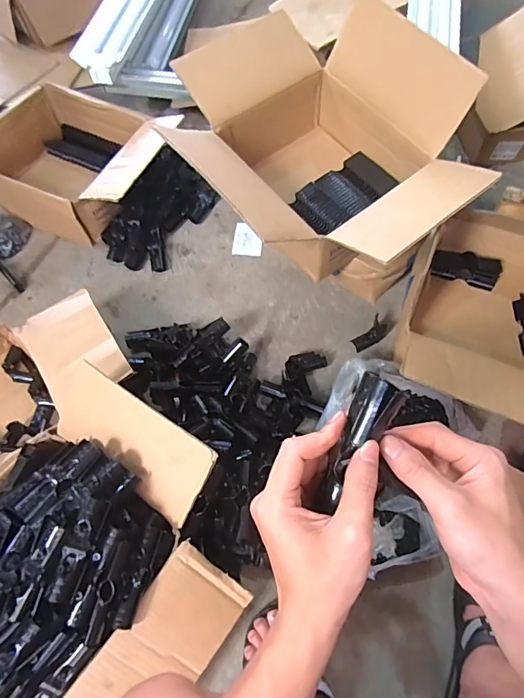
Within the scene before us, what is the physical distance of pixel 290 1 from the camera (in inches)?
50.45

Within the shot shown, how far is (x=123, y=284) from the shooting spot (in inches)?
41.02

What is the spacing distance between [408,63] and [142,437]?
755 millimetres

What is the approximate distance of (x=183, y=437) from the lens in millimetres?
635

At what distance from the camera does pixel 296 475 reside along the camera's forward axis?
292mm

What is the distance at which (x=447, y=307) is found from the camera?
88.3 centimetres

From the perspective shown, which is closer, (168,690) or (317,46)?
(168,690)

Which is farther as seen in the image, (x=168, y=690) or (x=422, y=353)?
(x=422, y=353)

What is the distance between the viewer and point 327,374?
89.7cm

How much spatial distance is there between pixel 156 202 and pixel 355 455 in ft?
3.03

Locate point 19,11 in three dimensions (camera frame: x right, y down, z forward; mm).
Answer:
(-685, -955, 1404)

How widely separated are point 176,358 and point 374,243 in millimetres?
421

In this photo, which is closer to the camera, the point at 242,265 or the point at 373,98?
the point at 373,98

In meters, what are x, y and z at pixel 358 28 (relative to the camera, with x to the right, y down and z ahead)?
(0.172, -0.559, 0.824)

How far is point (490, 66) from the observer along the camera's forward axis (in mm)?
1129

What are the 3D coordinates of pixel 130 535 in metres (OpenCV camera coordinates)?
(-0.181, 0.258, 0.611)

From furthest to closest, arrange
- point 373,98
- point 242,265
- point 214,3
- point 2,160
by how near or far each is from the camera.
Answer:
point 214,3, point 2,160, point 242,265, point 373,98

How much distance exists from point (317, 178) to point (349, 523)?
79.3 centimetres

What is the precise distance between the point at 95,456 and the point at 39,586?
174 millimetres

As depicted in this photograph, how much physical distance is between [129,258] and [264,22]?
0.53 m

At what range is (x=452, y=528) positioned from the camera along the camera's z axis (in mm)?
278

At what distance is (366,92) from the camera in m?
0.86

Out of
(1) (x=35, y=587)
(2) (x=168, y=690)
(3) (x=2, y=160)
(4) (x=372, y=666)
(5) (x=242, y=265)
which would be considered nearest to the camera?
(2) (x=168, y=690)
